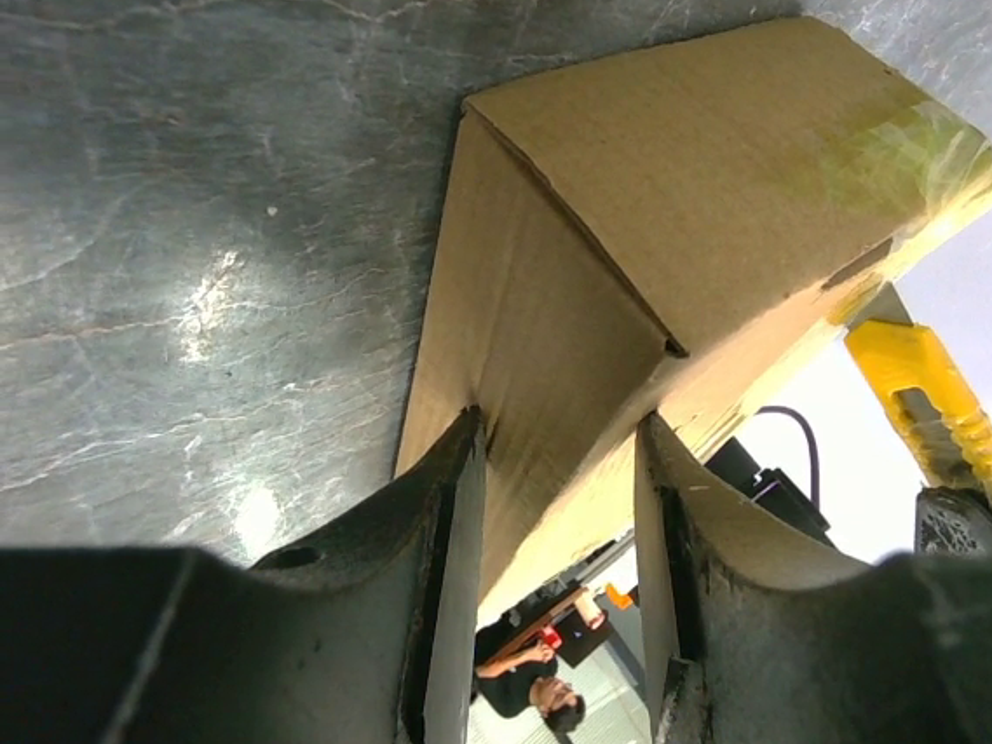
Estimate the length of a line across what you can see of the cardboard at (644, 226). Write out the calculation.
True size ≈ 14.4 cm
Edge pixels: (402, 442), (853, 42)
Apparent size = sqrt((853 - 402)^2 + (442 - 42)^2) = 603 px
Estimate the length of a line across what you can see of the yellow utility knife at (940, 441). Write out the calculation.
True size ≈ 1.9 cm
Edge pixels: (916, 457), (983, 414)
Apparent size = sqrt((983 - 916)^2 + (457 - 414)^2) = 80 px
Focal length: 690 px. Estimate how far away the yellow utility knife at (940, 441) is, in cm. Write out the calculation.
Depth = focal length * true size / apparent size = 690 * 1.9 / 80 = 16.4 cm
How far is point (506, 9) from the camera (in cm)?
9.2
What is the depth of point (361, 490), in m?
0.209
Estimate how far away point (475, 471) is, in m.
0.127
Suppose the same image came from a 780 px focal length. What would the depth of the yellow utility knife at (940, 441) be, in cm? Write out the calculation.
Depth = focal length * true size / apparent size = 780 * 1.9 / 80 = 18.5 cm
